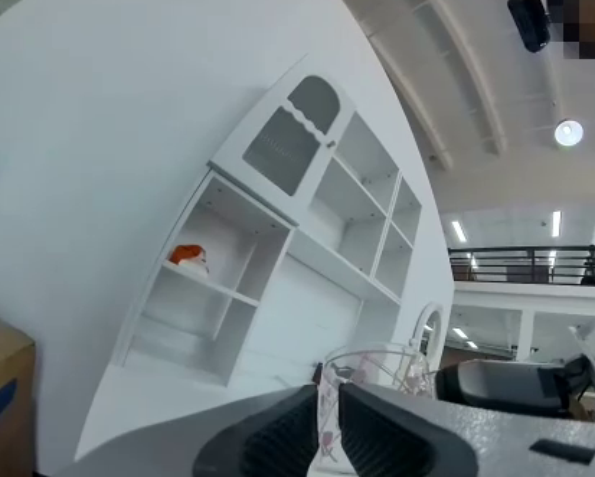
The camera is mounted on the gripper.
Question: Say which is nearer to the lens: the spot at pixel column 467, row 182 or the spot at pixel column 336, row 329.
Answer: The spot at pixel column 336, row 329

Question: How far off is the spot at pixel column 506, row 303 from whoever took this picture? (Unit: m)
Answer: 2.75 meters

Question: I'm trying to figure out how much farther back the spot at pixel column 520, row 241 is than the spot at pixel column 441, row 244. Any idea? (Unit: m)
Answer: 1.79 meters

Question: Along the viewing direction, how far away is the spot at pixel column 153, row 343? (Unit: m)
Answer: 0.58 meters

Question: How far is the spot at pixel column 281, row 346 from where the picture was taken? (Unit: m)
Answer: 0.84 meters

